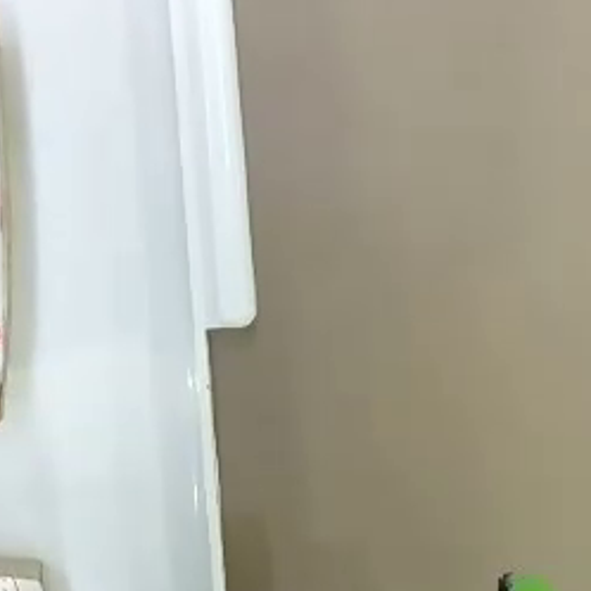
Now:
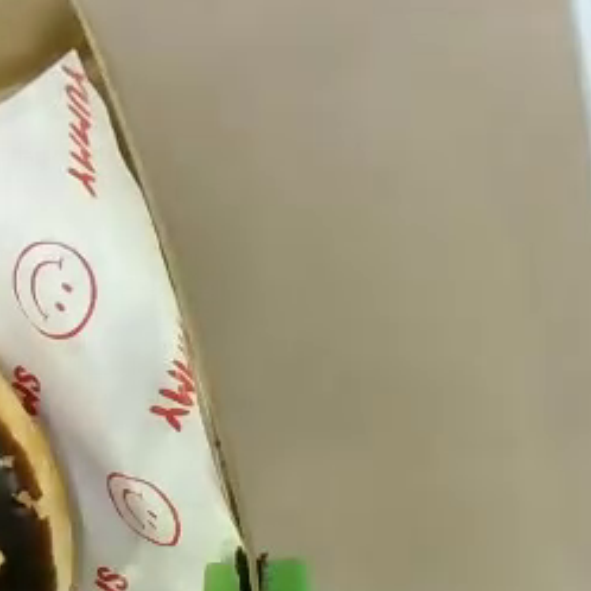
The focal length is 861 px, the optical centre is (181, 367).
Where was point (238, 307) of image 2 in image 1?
[501, 235]
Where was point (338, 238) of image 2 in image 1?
out of view
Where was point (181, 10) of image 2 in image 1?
out of view
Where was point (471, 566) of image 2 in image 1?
out of view
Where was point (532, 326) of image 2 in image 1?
out of view
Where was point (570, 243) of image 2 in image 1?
out of view
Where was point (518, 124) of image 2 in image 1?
out of view
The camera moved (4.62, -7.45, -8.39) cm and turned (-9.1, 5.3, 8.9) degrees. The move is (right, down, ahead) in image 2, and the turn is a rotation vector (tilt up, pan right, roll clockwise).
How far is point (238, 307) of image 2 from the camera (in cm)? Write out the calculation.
Same point in image 1: (501, 235)
Lens distortion: too large to triangulate
Depth by eye ≈ 34.8 cm
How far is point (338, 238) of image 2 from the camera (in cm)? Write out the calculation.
Same point in image 1: out of view, so can't triangulate
Depth by eye ≈ 33.9 cm
